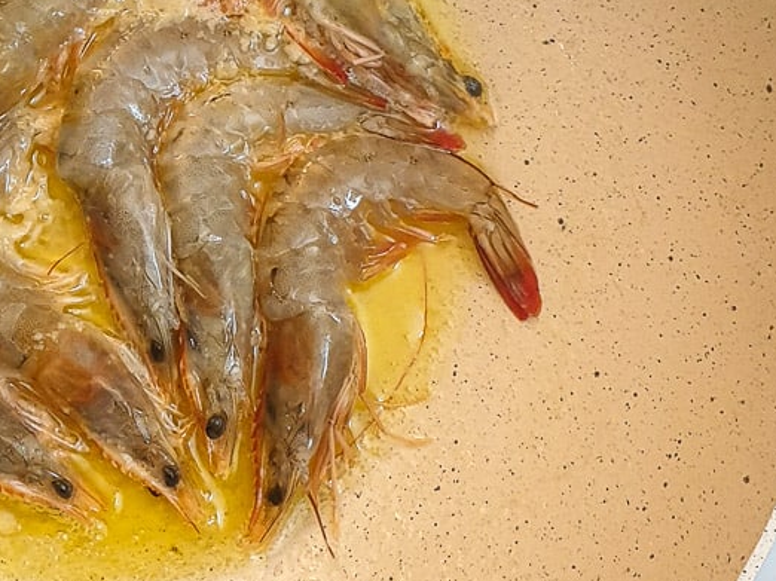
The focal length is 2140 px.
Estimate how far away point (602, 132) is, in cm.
42.4
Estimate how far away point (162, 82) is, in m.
0.45
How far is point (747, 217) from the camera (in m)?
0.40
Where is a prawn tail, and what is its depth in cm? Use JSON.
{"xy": [504, 256], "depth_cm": 43.2}
